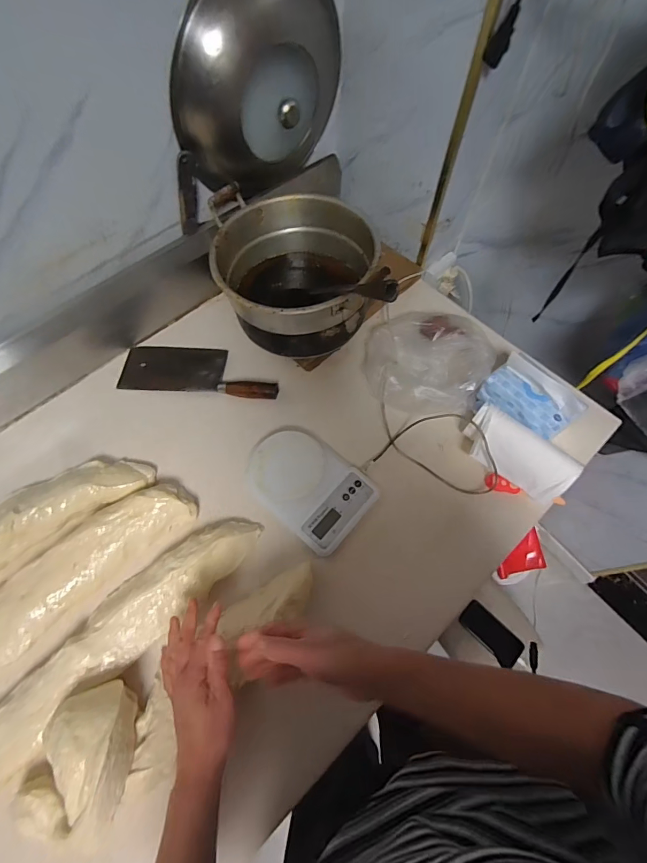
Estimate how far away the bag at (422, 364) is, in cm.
74.2
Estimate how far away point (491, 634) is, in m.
1.073
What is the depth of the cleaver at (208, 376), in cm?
75.8
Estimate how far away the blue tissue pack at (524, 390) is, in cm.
67.4
